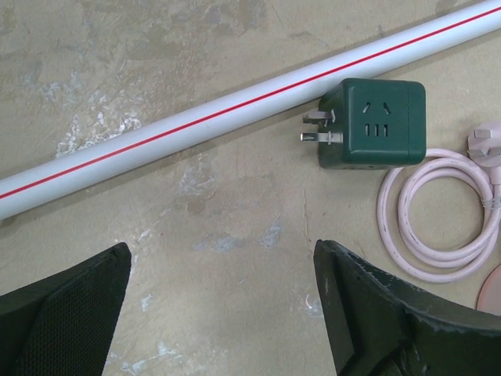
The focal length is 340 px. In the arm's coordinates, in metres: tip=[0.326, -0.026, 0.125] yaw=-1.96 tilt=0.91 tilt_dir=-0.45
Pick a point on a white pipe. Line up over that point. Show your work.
White pipe: pixel (41, 184)
Where the gripper would land: (221, 232)
Error right in the image ≈ -0.120 m
Error up in the image ≈ 0.033 m
Image right, in the arm's axes = (cos(yaw), sin(yaw)) = (cos(-1.96), sin(-1.96)) = (-0.379, -0.925)
Image up, in the arm's axes = (-sin(yaw), cos(yaw)) = (0.925, -0.379)
Move = error right · image right + error up · image up = -0.120 · (-0.379, -0.925) + 0.033 · (0.925, -0.379) = (0.076, 0.098) m
Goal = tip + move = (0.326, -0.026) + (0.076, 0.098) = (0.402, 0.072) m
Distance to move = √(0.076² + 0.098²) = 0.124 m
Lined up before the move (within 0.02 m)? 0.124 ≥ 0.02, so no
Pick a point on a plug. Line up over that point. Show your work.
Plug: pixel (370, 136)
Where the gripper would land: (221, 232)
Error right in the image ≈ 0.093 m
Error up in the image ≈ 0.064 m
Image right, in the arm's axes = (cos(yaw), sin(yaw)) = (cos(-1.96), sin(-1.96)) = (-0.379, -0.925)
Image up, in the arm's axes = (-sin(yaw), cos(yaw)) = (0.925, -0.379)
Move = error right · image right + error up · image up = 0.093 · (-0.379, -0.925) + 0.064 · (0.925, -0.379) = (0.024, -0.110) m
Goal = tip + move = (0.326, -0.026) + (0.024, -0.110) = (0.350, -0.136) m
Distance to move = √(0.024² + (-0.110)²) = 0.113 m
Lined up before the move (within 0.02 m)? 0.113 ≥ 0.02, so no
